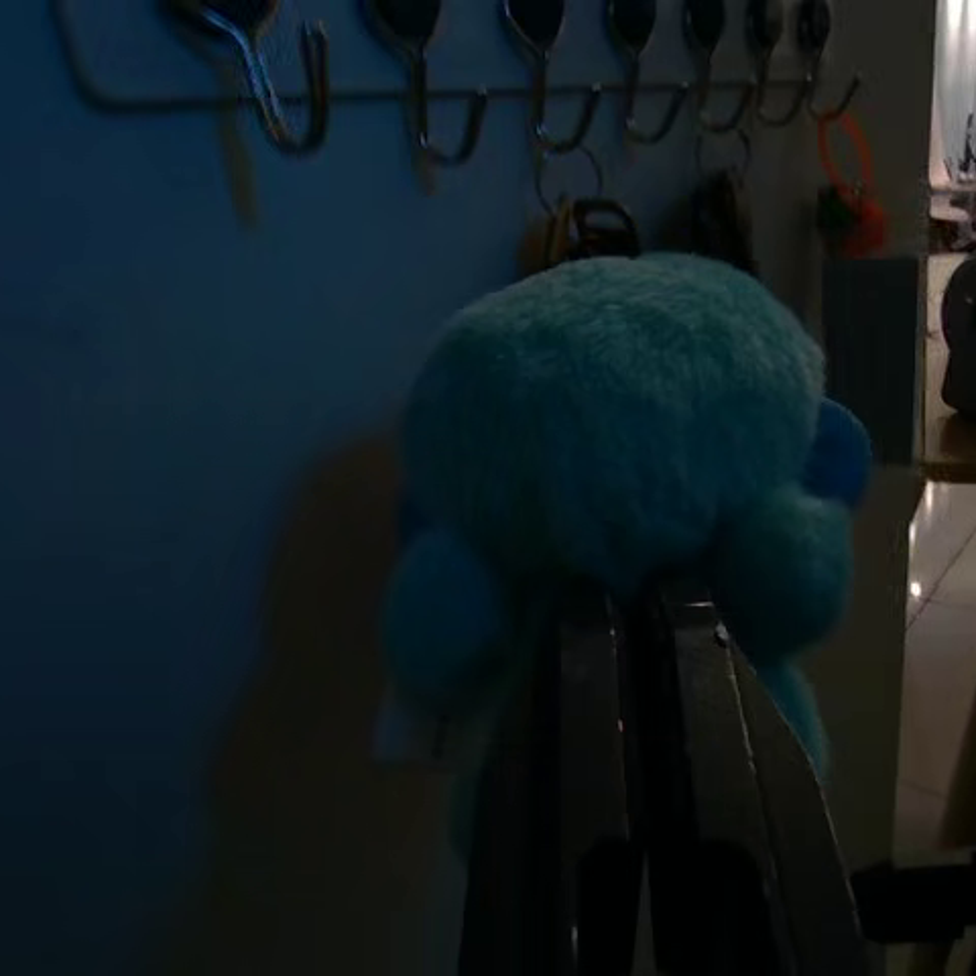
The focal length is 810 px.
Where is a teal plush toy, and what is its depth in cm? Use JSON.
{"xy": [623, 421], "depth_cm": 10.3}
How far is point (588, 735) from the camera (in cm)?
7.7
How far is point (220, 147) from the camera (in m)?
0.150
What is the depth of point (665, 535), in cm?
10.3
